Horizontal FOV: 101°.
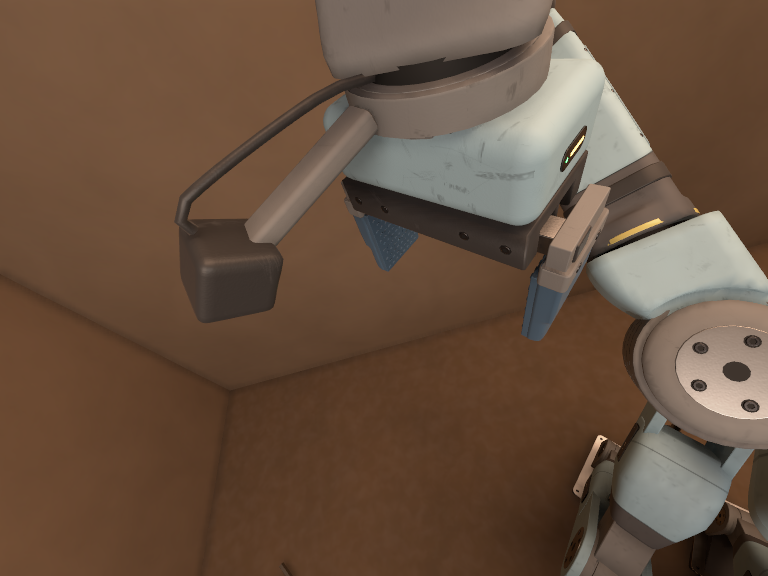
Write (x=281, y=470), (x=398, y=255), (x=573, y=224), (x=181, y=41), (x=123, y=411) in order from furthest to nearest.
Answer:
1. (x=281, y=470)
2. (x=123, y=411)
3. (x=181, y=41)
4. (x=398, y=255)
5. (x=573, y=224)

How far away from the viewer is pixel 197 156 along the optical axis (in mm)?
740

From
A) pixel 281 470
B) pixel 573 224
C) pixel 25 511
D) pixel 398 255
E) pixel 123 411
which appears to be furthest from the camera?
pixel 281 470

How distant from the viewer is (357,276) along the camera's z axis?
1.149 metres

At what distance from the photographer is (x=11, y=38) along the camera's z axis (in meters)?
0.543

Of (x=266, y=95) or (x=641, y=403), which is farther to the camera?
(x=641, y=403)

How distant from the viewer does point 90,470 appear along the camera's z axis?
98.2 cm

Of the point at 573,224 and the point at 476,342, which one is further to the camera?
the point at 476,342

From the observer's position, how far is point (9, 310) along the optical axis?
0.905 metres

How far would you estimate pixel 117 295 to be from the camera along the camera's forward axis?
3.416ft

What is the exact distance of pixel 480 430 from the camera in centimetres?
126.4

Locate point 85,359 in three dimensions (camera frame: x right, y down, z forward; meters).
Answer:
(-0.998, 0.239, 1.059)

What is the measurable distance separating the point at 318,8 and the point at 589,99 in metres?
0.085

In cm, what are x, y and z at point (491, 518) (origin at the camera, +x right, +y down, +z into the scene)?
(37.2, 79.9, 109.7)

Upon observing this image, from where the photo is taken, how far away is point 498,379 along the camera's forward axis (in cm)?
135.9

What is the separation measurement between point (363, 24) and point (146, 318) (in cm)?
137.7

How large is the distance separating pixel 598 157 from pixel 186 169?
834mm

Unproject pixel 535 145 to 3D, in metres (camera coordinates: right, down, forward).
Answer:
(0.041, -0.039, 0.086)

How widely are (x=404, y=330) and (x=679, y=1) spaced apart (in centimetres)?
126.2

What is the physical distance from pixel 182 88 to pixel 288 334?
3.117 feet

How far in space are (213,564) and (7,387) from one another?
970 millimetres

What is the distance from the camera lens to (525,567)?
1.005 metres

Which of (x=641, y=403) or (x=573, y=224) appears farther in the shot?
(x=641, y=403)
